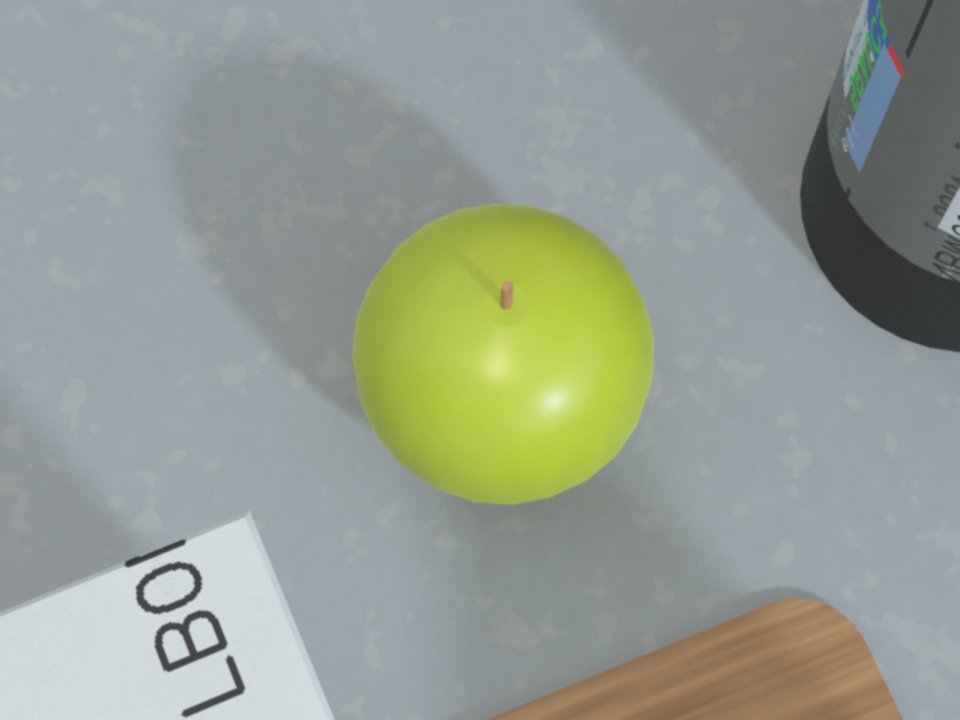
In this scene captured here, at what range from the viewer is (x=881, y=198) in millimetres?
446

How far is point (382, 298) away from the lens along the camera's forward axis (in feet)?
1.452

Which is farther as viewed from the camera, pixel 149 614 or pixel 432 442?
pixel 432 442

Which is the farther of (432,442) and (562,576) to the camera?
(562,576)

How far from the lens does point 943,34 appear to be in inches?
15.04

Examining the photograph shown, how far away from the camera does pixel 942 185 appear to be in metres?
0.422

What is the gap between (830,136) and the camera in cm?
46.4

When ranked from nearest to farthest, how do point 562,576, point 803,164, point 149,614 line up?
point 149,614
point 562,576
point 803,164

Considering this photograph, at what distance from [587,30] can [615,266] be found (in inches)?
3.79

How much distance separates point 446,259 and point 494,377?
0.028 meters

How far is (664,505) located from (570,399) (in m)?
0.059

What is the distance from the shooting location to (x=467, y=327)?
43.0 centimetres

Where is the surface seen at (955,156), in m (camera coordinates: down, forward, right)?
(-0.040, 0.409, 0.093)

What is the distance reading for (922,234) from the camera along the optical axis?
1.455 ft

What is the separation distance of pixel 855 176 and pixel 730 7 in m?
0.088

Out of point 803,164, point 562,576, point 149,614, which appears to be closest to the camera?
point 149,614

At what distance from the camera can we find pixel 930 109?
403 millimetres

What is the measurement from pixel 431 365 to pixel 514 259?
28mm

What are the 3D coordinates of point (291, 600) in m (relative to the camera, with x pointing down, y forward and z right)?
(0.054, 0.471, -0.042)

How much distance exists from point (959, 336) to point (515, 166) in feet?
0.370

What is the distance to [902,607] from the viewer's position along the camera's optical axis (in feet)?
1.549

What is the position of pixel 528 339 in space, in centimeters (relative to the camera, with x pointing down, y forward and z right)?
(-0.4, 42.9, 1.0)
